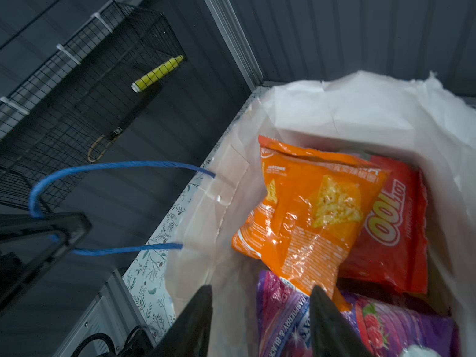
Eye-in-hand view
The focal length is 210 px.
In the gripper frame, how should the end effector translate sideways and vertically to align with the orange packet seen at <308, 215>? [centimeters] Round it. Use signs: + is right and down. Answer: 4, 2
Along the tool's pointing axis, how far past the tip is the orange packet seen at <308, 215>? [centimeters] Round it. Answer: 8
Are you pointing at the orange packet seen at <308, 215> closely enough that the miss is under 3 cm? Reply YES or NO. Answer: NO.
